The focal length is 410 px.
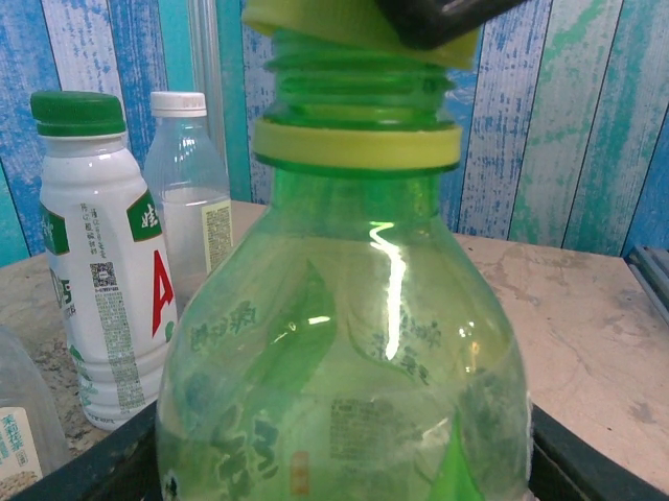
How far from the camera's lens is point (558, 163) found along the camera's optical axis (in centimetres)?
59.7

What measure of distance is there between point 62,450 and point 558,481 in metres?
0.228

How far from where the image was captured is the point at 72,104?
19.5cm

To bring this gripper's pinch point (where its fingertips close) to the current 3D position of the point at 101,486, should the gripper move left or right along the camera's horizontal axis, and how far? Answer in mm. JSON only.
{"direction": "left", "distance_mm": 36}

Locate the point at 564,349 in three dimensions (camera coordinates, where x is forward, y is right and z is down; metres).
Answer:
(0.357, 0.201, 0.087)

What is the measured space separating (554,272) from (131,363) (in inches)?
18.64

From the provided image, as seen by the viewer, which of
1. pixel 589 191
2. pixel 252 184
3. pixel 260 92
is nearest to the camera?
pixel 589 191

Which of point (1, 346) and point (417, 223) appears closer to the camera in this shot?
point (417, 223)

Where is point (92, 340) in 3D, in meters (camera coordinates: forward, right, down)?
(0.227, -0.137, 0.051)

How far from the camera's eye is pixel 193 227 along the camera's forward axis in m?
0.328

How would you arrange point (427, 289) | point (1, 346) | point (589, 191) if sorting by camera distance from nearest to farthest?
point (427, 289), point (1, 346), point (589, 191)

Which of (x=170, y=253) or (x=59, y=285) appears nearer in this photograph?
(x=59, y=285)

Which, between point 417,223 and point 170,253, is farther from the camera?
point 170,253

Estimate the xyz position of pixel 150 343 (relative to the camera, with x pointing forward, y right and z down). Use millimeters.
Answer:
(243, -112, 56)

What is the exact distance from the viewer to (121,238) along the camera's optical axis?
0.216m

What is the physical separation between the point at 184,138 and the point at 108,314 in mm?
150

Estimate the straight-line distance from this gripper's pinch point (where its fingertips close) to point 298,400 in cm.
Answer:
4.8

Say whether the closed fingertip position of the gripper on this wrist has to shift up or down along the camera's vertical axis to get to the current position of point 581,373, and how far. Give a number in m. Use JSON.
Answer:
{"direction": "down", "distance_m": 0.066}

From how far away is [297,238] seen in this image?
60 millimetres

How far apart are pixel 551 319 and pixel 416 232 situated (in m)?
0.401

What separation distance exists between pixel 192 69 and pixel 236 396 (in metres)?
0.806

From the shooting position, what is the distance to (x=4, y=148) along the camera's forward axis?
18.72 inches

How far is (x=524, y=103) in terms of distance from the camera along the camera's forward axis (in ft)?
1.919

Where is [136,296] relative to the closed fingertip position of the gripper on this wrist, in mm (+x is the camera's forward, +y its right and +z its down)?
(133, -113, -7)

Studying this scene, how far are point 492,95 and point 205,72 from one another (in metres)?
0.501

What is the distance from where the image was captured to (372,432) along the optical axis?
48 mm

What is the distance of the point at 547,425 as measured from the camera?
0.231 ft
